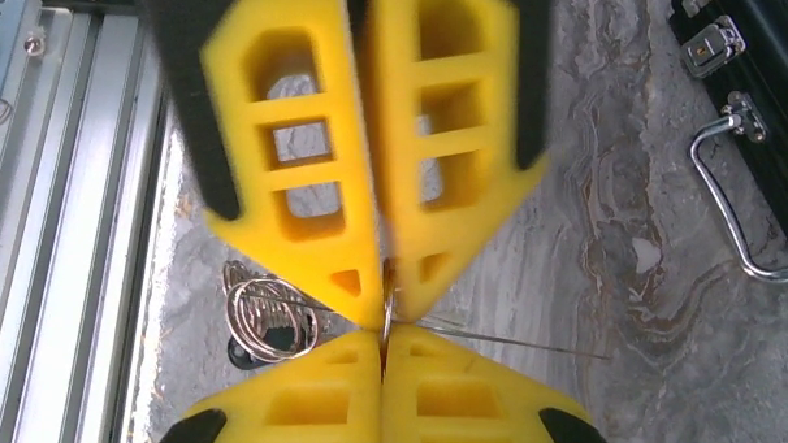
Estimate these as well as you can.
Is the hand placed to the left of the black case at (731, 11)? Yes or no?

Yes

Looking at this image, would you say the metal latch at (719, 40) sits within 100 millimetres of the gripper's fingertips in a direct line? Yes or no?

No

To put the metal latch at (719, 40) at the metal handle at (731, 122), which way in the frame must it move? Answer with up or down.

Down

Should the robot move its gripper left or right to get away from the metal handle at (731, 122)?

Left

In this photo, which way must the metal handle at (731, 122) travel vertically to reach the black case at (731, 11): up or down?

Up

